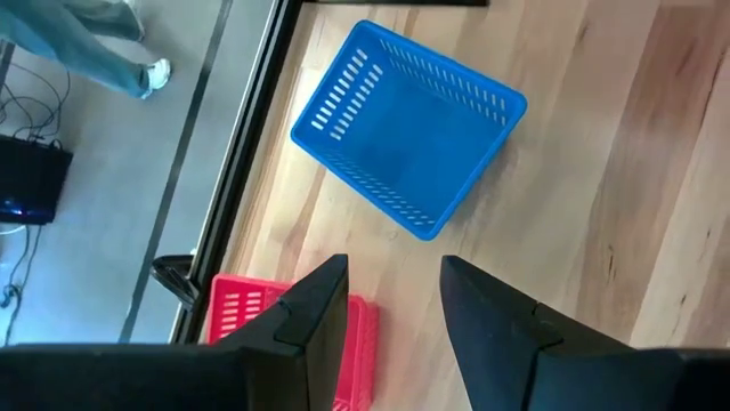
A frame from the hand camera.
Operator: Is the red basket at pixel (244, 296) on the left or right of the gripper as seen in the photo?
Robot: The side of the gripper that the red basket at pixel (244, 296) is on is the left.
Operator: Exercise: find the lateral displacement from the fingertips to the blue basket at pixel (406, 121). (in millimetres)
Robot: The sideways correction needed to align the end effector with the blue basket at pixel (406, 121) is 23 millimetres right.
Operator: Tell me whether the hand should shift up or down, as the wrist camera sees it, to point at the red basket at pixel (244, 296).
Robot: Pointing the TCP at the red basket at pixel (244, 296) means moving it in the image down.
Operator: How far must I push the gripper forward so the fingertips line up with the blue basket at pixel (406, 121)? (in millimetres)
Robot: Counting only the direction the gripper points, the blue basket at pixel (406, 121) is ahead of the jaw tips by 236 millimetres.
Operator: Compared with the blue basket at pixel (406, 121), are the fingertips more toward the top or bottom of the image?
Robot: The fingertips are nearer the bottom of the image than the blue basket at pixel (406, 121).
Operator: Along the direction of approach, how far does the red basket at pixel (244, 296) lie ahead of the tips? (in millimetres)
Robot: Measured along the approach axis, the fingertips are short of the red basket at pixel (244, 296) by 202 millimetres.
